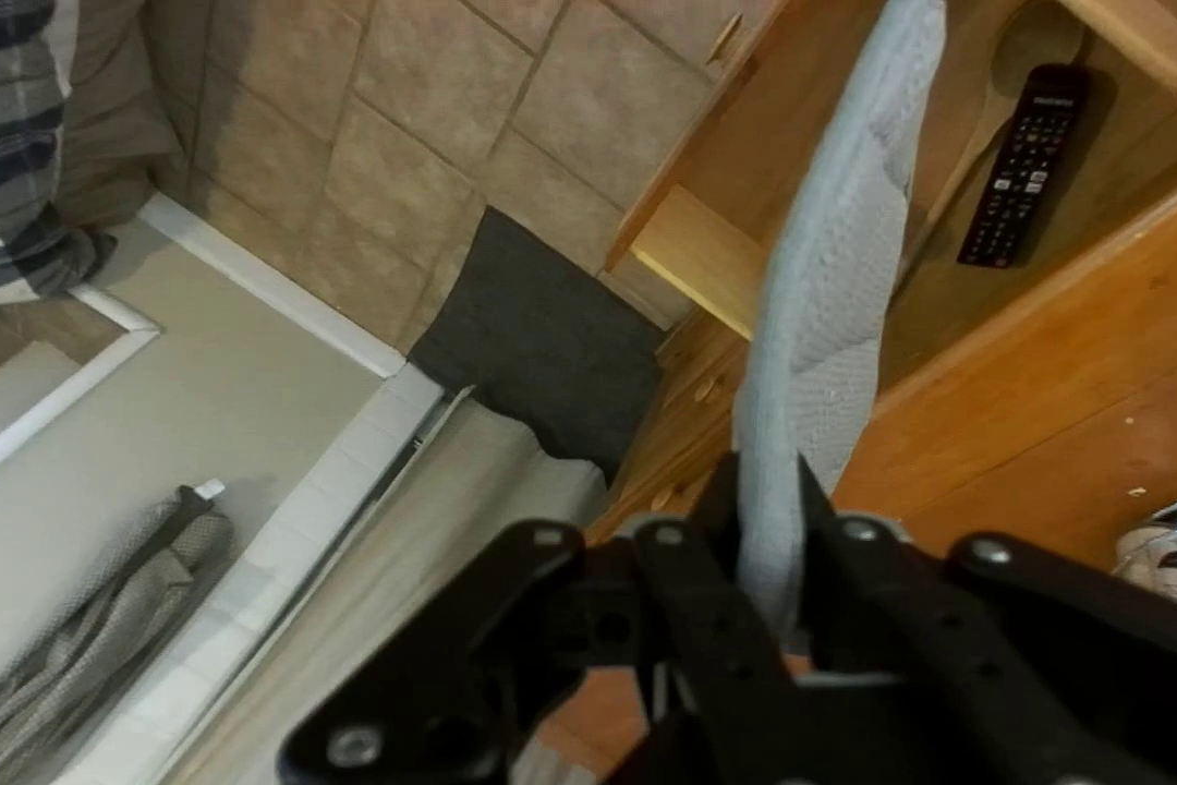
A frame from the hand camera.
Q1. Please work out how wide the dark remote seen at (1057, 83) is. (in millimetres) No need to be exact. Return JSON.
A1. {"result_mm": 43}

Q2. What is the longest dimension of the dark remote seen at (1057, 83)? (in millimetres) No need to be exact. Return JSON.
A2. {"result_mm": 163}

Q3. Give the depth of the dark remote seen at (1057, 83) relative to the camera. (in millimetres) No need to be exact. Return JSON.
A3. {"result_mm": 576}

